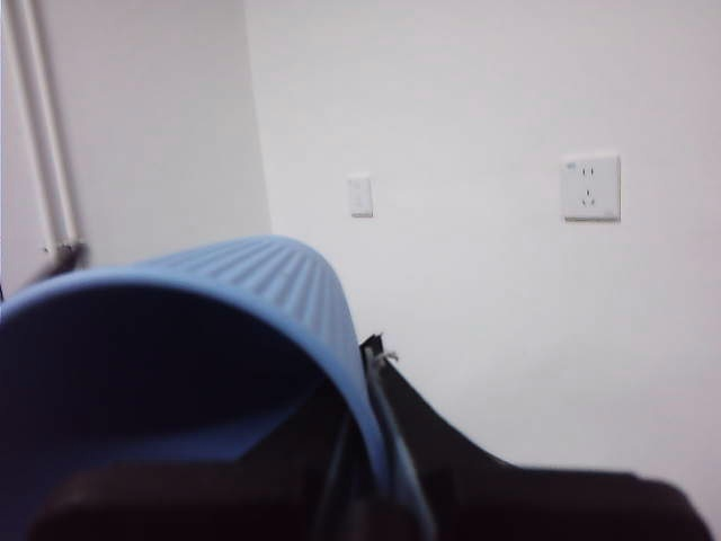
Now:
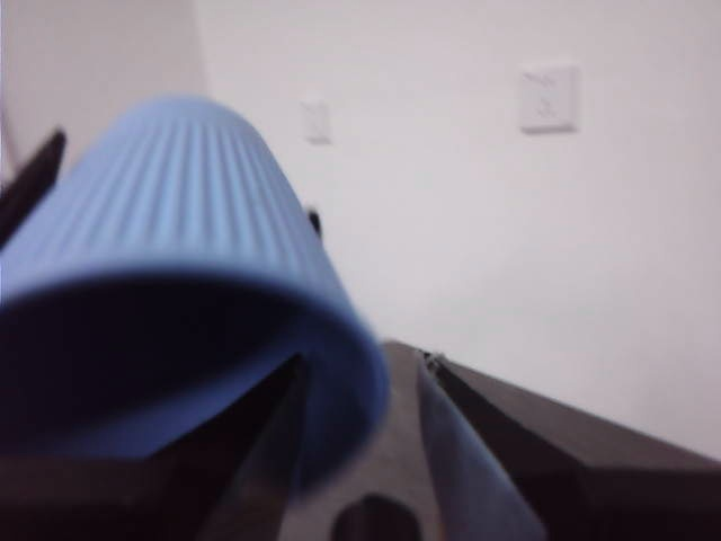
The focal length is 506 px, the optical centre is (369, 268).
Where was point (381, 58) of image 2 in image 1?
[427, 143]
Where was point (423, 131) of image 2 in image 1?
[464, 212]
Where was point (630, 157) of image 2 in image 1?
[675, 251]
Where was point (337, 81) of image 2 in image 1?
[383, 162]
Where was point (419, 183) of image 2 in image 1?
[458, 262]
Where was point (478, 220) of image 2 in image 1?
[517, 302]
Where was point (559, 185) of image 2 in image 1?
[601, 273]
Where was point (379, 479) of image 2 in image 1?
out of view
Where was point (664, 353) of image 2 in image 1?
out of view
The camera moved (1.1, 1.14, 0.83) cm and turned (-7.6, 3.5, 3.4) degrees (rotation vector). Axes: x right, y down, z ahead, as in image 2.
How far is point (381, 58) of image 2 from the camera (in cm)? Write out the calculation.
In image 1: (427, 143)
Lens distortion: small
Without the rotation = (427, 143) rotated by (7.6, -3.5, -3.4) degrees = (388, 67)
Disparity in y = 67 - 58 = 9 px, too small to triangulate
Estimated depth: about 86.4 cm
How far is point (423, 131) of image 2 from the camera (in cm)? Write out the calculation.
In image 1: (464, 212)
Lens distortion: small
Without the rotation = (464, 212) rotated by (7.6, -3.5, -3.4) degrees = (429, 139)
Disparity in y = 139 - 131 = 8 px, too small to triangulate
Estimated depth: about 86.7 cm
